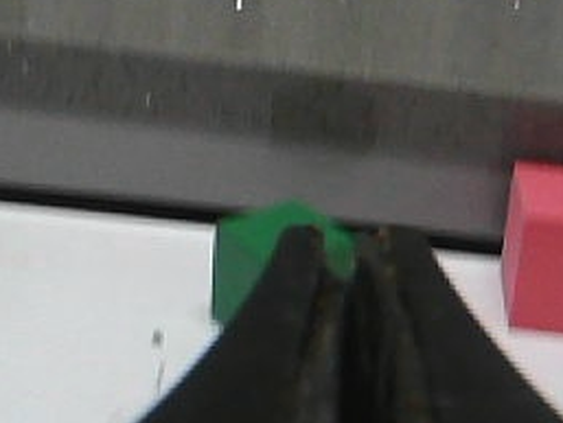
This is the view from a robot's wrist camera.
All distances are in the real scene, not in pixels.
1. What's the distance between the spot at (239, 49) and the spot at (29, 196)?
14.7cm.
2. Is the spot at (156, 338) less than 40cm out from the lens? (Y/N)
N.
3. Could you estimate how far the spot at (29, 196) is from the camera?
62.6cm.
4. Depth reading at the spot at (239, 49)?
58.7cm.
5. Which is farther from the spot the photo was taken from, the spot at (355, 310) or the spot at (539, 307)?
The spot at (539, 307).
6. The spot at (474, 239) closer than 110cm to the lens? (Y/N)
Y.
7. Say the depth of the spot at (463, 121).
56.8cm.
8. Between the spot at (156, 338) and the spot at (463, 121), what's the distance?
19.4cm.
